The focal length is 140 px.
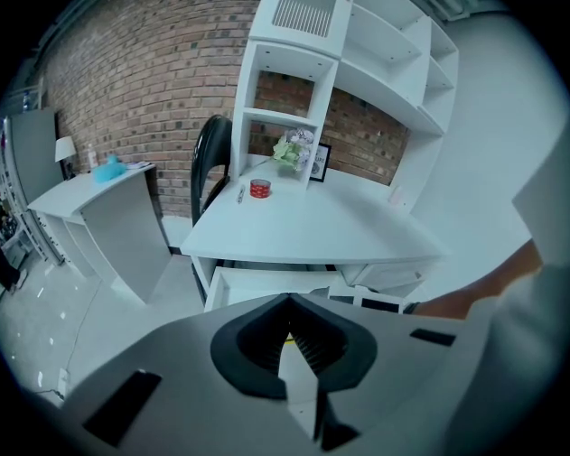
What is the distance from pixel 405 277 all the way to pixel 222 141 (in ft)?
2.491

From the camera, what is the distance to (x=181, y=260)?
3.255 feet

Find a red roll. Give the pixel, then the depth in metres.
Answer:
(259, 188), 0.381 metres

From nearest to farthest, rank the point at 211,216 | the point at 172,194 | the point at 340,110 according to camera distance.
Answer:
the point at 211,216 < the point at 340,110 < the point at 172,194

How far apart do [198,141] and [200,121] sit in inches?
21.45

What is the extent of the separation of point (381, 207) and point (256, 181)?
2.025 ft

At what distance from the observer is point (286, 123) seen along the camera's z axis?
19.09 inches

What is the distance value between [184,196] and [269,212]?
30.97 inches

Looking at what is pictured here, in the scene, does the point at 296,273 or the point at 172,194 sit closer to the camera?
the point at 296,273

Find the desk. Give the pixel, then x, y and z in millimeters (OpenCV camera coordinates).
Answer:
[312,237], at (59, 20, 292)

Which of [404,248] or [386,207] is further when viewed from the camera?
[386,207]

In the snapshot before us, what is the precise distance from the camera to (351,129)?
25.37 inches

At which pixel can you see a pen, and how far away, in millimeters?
[240,193], 383 millimeters

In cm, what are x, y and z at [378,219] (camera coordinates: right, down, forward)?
(34.8, -3.0, 45.3)

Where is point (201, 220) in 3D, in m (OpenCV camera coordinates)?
(-0.175, -0.015, 0.263)

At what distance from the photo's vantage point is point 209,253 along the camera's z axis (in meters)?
0.208

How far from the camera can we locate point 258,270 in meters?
0.331

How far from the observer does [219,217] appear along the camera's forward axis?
28.5 centimetres

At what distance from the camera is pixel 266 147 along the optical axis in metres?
0.678

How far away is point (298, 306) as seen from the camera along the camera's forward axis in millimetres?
89
